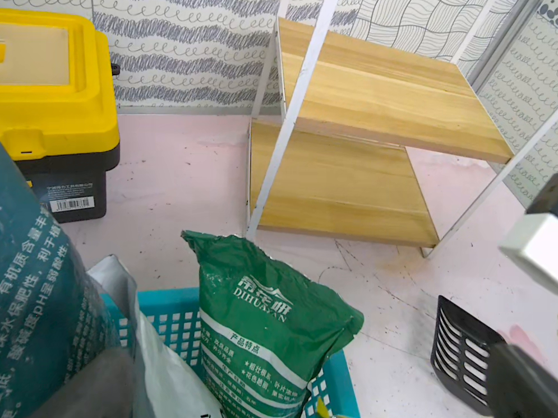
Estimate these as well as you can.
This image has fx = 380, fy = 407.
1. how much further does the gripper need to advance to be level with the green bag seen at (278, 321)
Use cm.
Close to 13.0 centimetres.
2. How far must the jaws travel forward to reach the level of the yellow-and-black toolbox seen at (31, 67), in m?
The yellow-and-black toolbox seen at (31, 67) is 0.291 metres ahead.
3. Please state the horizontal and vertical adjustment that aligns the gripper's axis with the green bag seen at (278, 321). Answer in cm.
In the end effector's frame, pointing the fingers straight at the green bag seen at (278, 321) calls for a shift of 2.3 centimetres left and 13.5 centimetres down.
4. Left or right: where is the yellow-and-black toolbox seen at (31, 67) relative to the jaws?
Easy: left.
